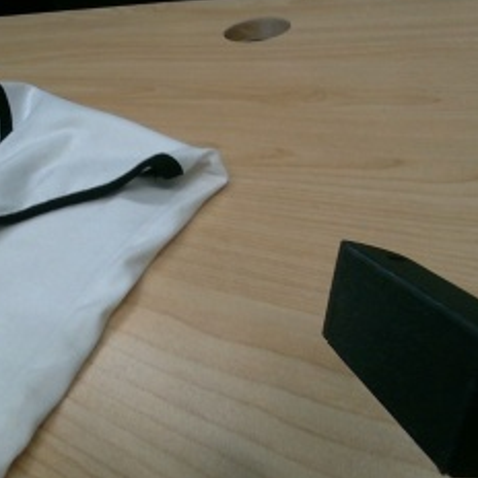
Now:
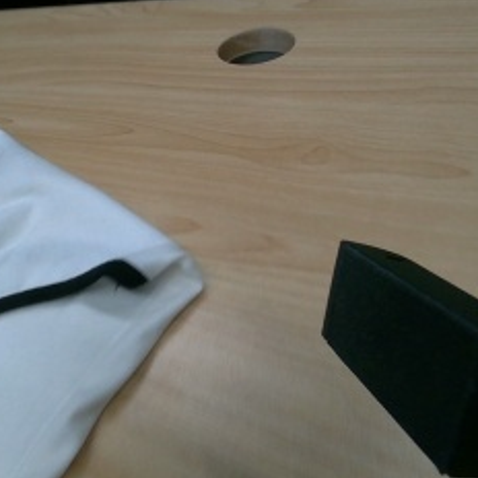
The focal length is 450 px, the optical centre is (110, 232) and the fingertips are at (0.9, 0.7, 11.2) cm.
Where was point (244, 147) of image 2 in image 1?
[252, 94]
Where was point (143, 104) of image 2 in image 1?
[160, 71]
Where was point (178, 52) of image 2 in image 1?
[188, 36]
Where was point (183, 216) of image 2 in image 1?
[205, 140]
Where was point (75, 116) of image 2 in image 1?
[99, 82]
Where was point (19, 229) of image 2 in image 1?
[60, 152]
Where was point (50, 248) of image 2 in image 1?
[90, 164]
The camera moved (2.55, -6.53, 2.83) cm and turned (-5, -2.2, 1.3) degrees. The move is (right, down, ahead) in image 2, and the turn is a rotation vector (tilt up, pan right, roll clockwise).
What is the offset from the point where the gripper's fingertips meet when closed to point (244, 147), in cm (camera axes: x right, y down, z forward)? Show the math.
In image 1: (252, 94)
Lens distortion: small
Corrected for the turn = (252, 94) rotated by (5, 2.2, -1.3) degrees = (272, 44)
Parallax in y = 44 − 147 = -103 px
Pixels from centre = 44 − 232 = -188 px
Depth = (focal length × move down − pixels from centre × move ahead) / parallax = (450 × (-6.53) − (-188) × 2.83) / (-103) = (-2938.5 − (-532.04)) / (-103) = -2406.46 / (-103) = 23.4 cm
Right of the camera = (x − centre x) × depth / focal length = (244 − 110) × 23.4 / 450 = 7.0 cm
Down from the camera = (y − centre y) × depth / focal length = (147 − 232) × 23.4 / 450 = -4.4 cm
From the fingertips = (right, down, depth) − fingertips = (7.0, -4.4, 23.4) − (0.9, 0.7, 11.2) = (6.1, -5.1, 12.2) cm
Would the fingertips close on that exact spot? no
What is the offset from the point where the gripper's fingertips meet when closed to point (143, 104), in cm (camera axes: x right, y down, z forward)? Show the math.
In image 1: (160, 71)
Lens distortion: small
Corrected for the turn = (160, 71) rotated by (5, 2.2, -1.3) degrees = (175, 23)
Parallax in y = 23 − 104 = -81 px
Pixels from centre = 23 − 232 = -209 px
Depth = (focal length × move down − pixels from centre × move ahead) / parallax = (450 × (-6.53) − (-209) × 2.83) / (-81) = (-2938.5 − (-591.47)) / (-81) = -2347.03 / (-81) = 29.0 cm
Right of the camera = (x − centre x) × depth / focal length = (143 − 110) × 29.0 / 450 = 2.1 cm
Down from the camera = (y − centre y) × depth / focal length = (104 − 232) × 29.0 / 450 = -8.2 cm
From the fingertips = (right, down, depth) − fingertips = (2.1, -8.2, 29.0) − (0.9, 0.7, 11.2) = (1.2, -8.9, 17.8) cm
Would the fingertips close on that exact spot? no
